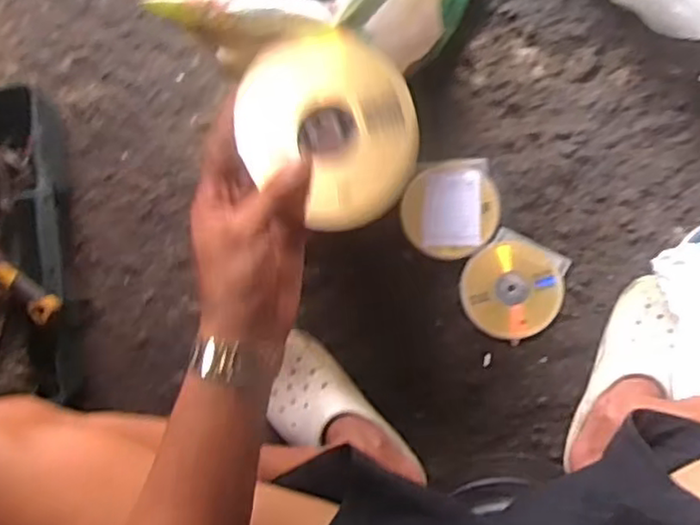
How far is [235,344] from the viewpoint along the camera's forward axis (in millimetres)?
400

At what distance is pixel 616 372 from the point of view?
0.74 metres

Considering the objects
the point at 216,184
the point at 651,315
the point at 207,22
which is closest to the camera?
the point at 216,184

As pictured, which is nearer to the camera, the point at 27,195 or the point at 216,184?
the point at 216,184

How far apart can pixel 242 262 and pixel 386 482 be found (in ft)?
0.82

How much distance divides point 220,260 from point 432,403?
0.49 m

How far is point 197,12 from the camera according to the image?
54.4 centimetres

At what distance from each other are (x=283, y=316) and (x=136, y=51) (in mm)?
605

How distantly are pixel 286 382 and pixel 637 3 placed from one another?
0.60m

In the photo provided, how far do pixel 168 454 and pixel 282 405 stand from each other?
383mm

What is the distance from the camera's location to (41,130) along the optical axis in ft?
2.68

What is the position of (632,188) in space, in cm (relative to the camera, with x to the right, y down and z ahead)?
(34.1, -8.9, 78.9)

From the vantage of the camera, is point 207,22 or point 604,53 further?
point 604,53

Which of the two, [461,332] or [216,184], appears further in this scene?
[461,332]

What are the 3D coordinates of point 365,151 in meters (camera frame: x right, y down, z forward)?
(0.010, -0.071, 0.414)

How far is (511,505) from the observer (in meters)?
0.58

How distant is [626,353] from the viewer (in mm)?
737

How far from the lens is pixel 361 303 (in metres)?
0.83

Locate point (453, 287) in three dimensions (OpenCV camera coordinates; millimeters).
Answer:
(129, 32, 808)

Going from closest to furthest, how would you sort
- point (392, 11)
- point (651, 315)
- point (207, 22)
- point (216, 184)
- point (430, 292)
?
point (216, 184) < point (207, 22) < point (392, 11) < point (651, 315) < point (430, 292)

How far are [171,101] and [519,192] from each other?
478 millimetres

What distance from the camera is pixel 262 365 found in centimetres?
41.9

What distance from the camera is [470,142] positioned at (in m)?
0.82
